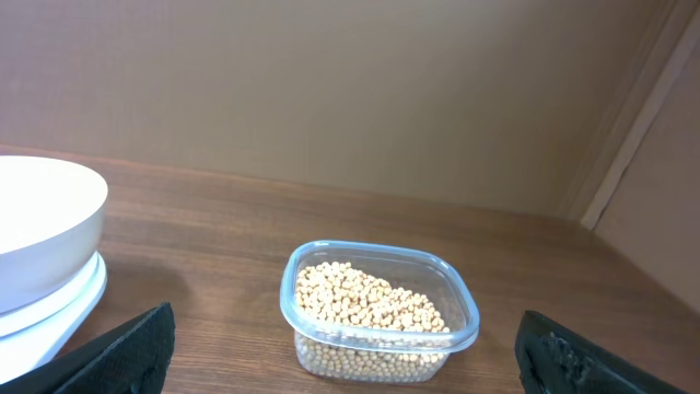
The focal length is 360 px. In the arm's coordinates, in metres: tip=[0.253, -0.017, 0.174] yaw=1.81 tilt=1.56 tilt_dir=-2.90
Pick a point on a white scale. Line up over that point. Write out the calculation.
White scale: pixel (39, 324)
Going straight down, the gripper lands: below the image
Gap right in the image ≈ -0.202 m
Gap up in the image ≈ 0.121 m
Image right, in the arm's axes = (cos(yaw), sin(yaw)) = (cos(1.81), sin(1.81)) = (-0.237, 0.972)
Image up, in the arm's axes = (-sin(yaw), cos(yaw)) = (-0.972, -0.237)
Move = gap right * image right + gap up * image up = -0.202 * (-0.237, 0.972) + 0.121 * (-0.972, -0.237) = (-0.070, -0.225) m
Target = tip + move = (0.253, -0.017) + (-0.070, -0.225) = (0.183, -0.242) m
Length of the move = sqrt((-0.070)^2 + (-0.225)^2) = 0.236 m
Lined up already (within 0.02 m)? 0.236 >= 0.02, so no
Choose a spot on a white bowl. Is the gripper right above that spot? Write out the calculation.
White bowl: pixel (51, 189)
Going straight down, the gripper lands: below the image
Gap right in the image ≈ -0.260 m
Gap up in the image ≈ 0.224 m
Image right, in the arm's axes = (cos(yaw), sin(yaw)) = (cos(1.81), sin(1.81)) = (-0.237, 0.972)
Image up, in the arm's axes = (-sin(yaw), cos(yaw)) = (-0.972, -0.237)
Move = gap right * image right + gap up * image up = -0.260 * (-0.237, 0.972) + 0.224 * (-0.972, -0.237) = (-0.156, -0.306) m
Target = tip + move = (0.253, -0.017) + (-0.156, -0.306) = (0.097, -0.323) m
Length of the move = sqrt((-0.156)^2 + (-0.306)^2) = 0.343 m
Lined up (within 0.02 m)? 0.343 >= 0.02, so no
